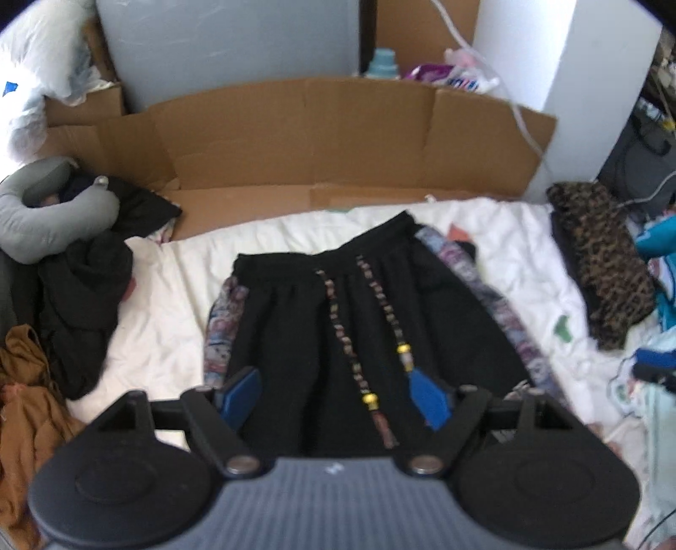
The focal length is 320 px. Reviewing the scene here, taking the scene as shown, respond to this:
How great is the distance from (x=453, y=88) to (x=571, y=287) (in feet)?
1.27

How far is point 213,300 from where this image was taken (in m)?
0.44

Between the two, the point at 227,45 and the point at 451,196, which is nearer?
the point at 227,45

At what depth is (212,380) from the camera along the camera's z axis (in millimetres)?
349

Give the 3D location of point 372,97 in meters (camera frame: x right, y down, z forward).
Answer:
(0.061, -0.316, 0.431)

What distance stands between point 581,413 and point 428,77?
592 mm

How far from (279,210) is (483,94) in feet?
1.37

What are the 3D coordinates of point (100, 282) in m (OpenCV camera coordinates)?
(-0.352, -0.019, 0.377)

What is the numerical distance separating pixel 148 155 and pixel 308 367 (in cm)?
52.7

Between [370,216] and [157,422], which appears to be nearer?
[157,422]

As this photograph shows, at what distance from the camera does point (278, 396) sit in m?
0.35

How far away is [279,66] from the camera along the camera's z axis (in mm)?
417

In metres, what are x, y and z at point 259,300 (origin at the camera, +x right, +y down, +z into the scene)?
(-0.100, 0.008, 0.415)

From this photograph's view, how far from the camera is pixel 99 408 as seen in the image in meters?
0.34

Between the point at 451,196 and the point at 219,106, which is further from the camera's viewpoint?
the point at 451,196

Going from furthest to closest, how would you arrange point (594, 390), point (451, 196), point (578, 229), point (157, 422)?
point (451, 196) → point (578, 229) → point (594, 390) → point (157, 422)

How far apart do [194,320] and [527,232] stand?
582 mm

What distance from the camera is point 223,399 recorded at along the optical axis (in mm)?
98

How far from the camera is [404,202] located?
557 millimetres

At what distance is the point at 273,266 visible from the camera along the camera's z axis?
43.8 cm

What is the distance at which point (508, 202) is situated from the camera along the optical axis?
54.9 centimetres

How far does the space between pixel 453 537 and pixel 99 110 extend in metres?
0.69

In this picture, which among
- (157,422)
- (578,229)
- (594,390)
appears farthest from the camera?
(578,229)
